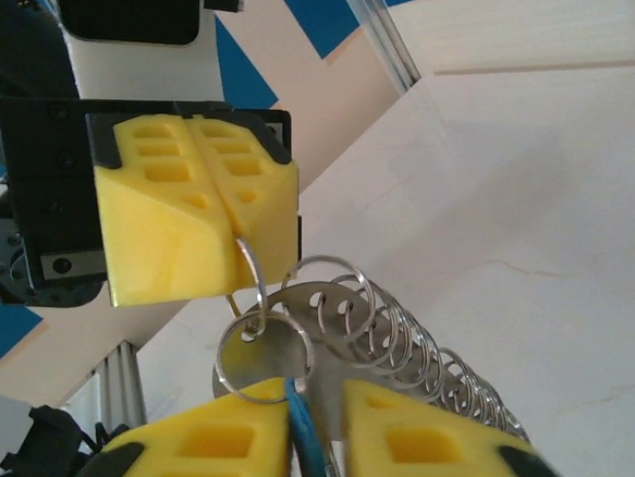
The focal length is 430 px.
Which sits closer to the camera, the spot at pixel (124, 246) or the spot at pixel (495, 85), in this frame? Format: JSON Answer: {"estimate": "spot at pixel (124, 246)"}
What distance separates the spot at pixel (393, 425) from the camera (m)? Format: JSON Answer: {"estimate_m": 0.070}
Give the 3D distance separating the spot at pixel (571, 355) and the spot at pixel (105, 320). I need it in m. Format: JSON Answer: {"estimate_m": 0.695}
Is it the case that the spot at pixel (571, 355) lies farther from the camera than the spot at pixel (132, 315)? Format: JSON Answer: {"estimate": false}
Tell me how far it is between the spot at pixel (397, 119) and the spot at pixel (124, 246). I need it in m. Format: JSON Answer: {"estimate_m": 0.692}
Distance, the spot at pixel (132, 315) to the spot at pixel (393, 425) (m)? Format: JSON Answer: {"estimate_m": 0.763}
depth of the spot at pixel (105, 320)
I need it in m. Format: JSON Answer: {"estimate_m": 0.729}
